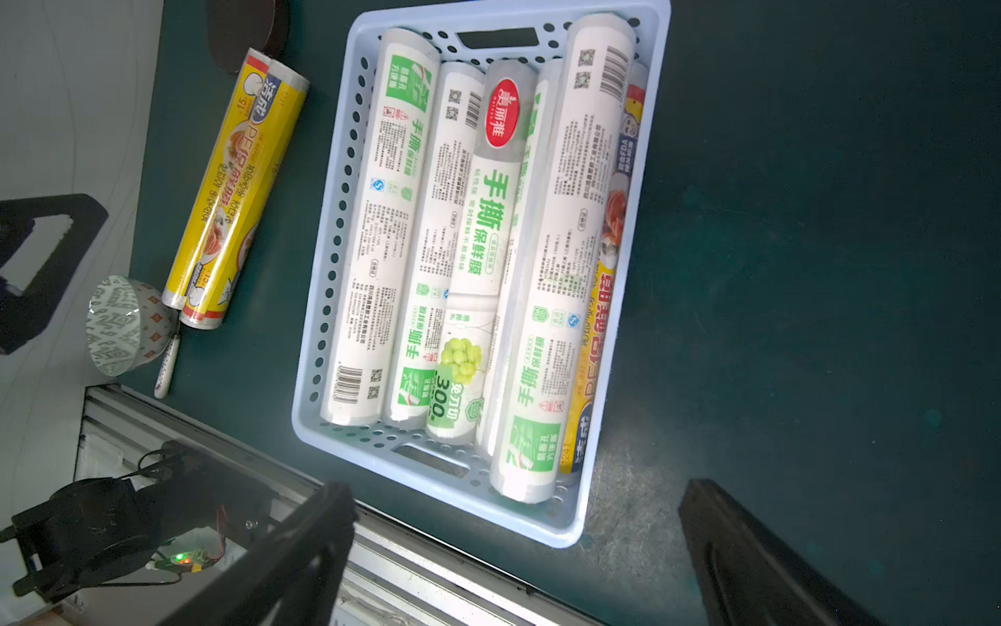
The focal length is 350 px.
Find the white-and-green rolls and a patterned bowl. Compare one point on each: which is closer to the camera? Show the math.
White-and-green rolls: at (465, 227), depth: about 28.9 cm
Patterned bowl: at (124, 325), depth: about 43.1 cm
Compare the depths: 28.9 < 43.1
Closer to the camera: white-and-green rolls
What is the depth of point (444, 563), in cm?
33.9
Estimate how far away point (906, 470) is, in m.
0.23
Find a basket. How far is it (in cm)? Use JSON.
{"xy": [433, 471], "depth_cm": 26.8}
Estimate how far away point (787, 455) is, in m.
0.26
